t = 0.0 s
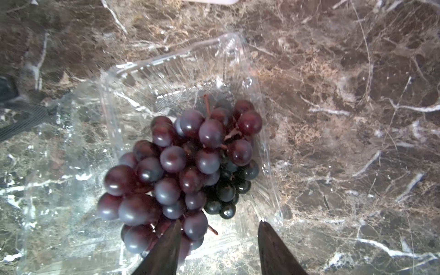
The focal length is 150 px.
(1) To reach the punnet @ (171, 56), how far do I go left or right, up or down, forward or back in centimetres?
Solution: 6.0cm left, 9.0cm up, 15.7cm forward
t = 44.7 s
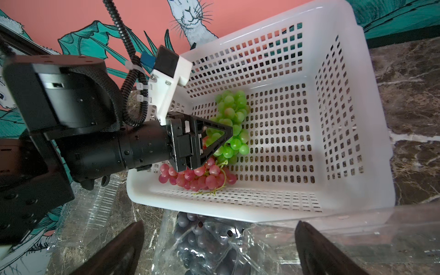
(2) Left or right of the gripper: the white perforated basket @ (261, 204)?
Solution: right
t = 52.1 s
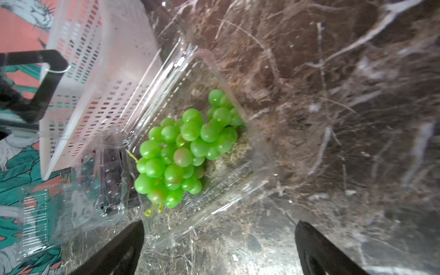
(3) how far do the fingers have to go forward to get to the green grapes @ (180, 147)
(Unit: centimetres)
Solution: 7.6cm
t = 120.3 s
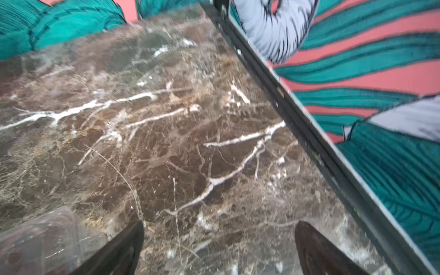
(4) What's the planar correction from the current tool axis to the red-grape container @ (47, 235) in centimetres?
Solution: 17.8cm left, 6.6cm down
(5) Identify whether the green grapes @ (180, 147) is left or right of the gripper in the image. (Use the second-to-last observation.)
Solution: left
